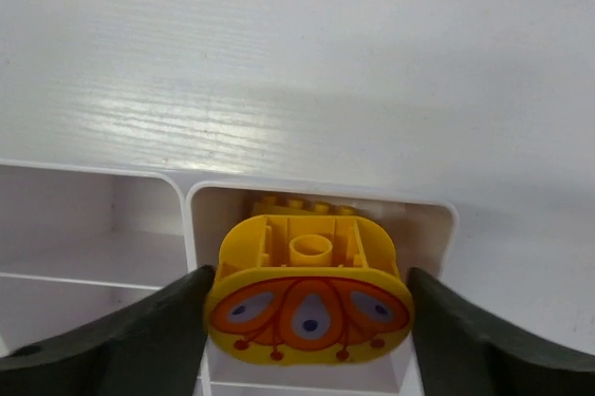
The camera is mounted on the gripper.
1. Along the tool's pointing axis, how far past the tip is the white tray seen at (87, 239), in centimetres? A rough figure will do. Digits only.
7
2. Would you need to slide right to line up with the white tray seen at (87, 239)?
no
